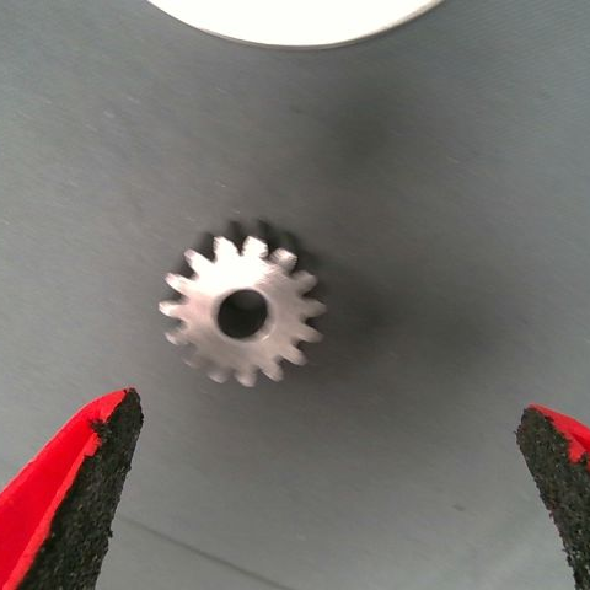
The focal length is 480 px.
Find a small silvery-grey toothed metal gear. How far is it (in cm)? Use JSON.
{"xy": [252, 285], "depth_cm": 12.0}
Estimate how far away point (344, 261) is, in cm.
14.4
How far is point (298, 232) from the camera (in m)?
0.141
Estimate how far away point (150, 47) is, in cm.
12.3
